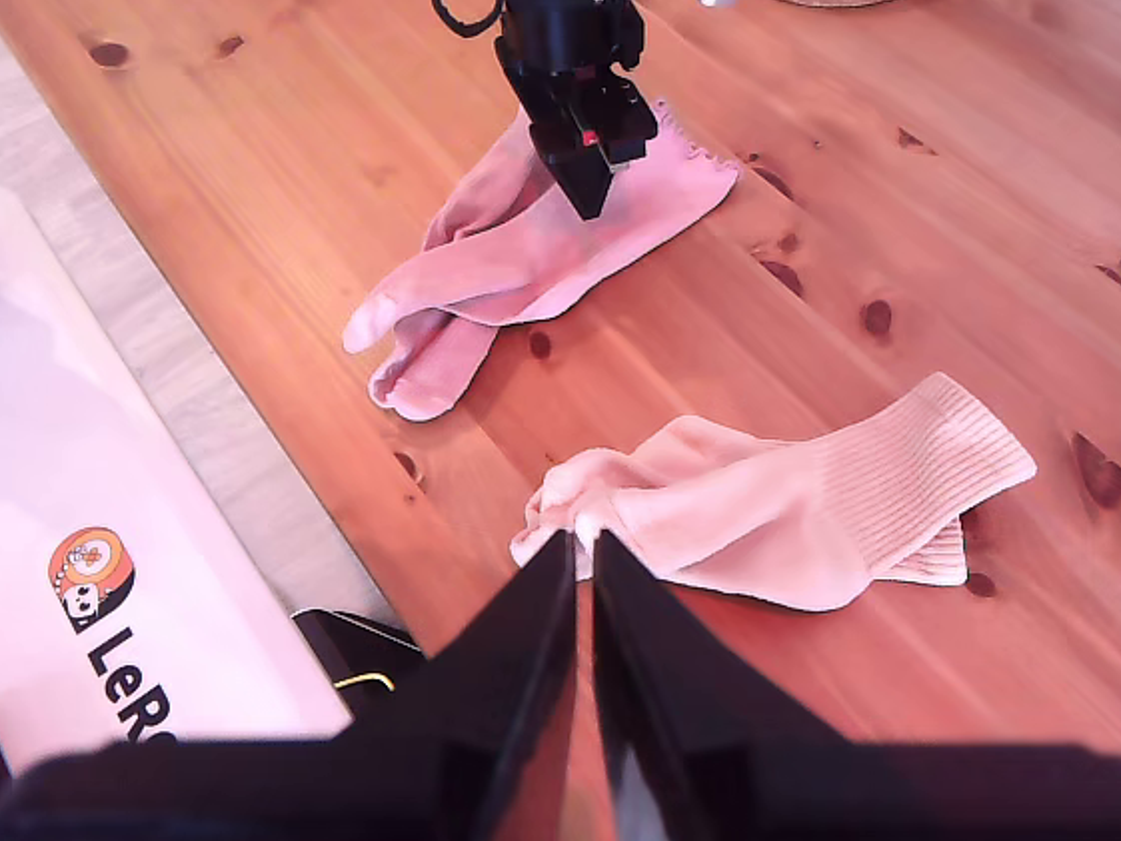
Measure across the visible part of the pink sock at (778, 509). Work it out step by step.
True size ~ 23.6 cm
Edges: (514, 554), (1034, 466)
Apparent size = sqrt((1034 - 514)**2 + (554 - 466)**2) = 527 px
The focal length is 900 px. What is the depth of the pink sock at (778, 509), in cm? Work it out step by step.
Depth = focal length * true size / apparent size = 900 * 23.6 / 527 = 40.3 cm
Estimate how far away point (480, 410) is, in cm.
47.4
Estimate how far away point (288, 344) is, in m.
0.500
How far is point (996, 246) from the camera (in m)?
0.514
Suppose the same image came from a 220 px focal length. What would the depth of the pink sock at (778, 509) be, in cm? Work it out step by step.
Depth = focal length * true size / apparent size = 220 * 23.6 / 527 = 9.9 cm
